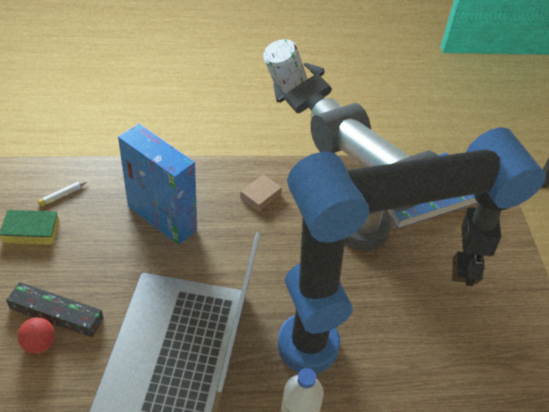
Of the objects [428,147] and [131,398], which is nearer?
[131,398]

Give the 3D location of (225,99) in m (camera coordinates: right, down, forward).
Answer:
(-0.207, -0.448, 2.918)

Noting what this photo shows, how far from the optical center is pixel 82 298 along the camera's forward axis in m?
1.42

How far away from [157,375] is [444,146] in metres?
1.85

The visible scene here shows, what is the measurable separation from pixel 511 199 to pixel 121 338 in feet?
2.52

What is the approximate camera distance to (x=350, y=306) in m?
1.21

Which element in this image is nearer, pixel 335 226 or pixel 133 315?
pixel 335 226

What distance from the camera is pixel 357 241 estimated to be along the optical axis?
1525mm

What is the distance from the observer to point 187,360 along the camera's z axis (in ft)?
4.37

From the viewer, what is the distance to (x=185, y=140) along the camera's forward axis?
2.74 meters

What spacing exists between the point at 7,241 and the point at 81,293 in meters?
0.21

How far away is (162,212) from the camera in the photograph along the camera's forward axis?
1488 millimetres

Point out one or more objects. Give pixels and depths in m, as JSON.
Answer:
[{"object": "box", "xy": [261, 193], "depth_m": 1.609}, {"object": "jar", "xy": [284, 64], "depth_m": 1.596}, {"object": "bottle", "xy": [302, 393], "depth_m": 1.144}]

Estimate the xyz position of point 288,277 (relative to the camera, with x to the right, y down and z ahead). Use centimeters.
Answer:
(2.6, 12.8, 124.2)

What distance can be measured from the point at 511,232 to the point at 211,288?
71.7 centimetres

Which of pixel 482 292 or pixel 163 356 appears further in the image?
pixel 482 292

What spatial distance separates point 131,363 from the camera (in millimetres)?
1320

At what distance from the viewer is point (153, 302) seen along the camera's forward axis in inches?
55.62
